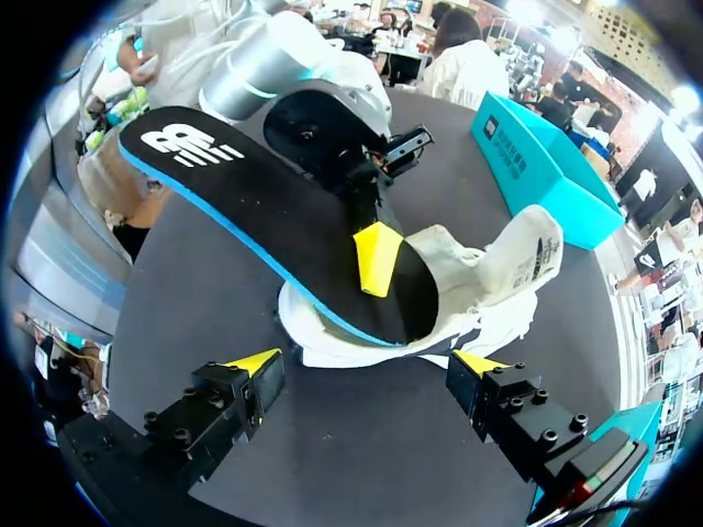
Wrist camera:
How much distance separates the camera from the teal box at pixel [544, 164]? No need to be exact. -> 26 cm
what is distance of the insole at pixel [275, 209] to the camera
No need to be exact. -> 10 cm
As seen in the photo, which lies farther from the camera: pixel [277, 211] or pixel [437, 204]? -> Pixel [437, 204]
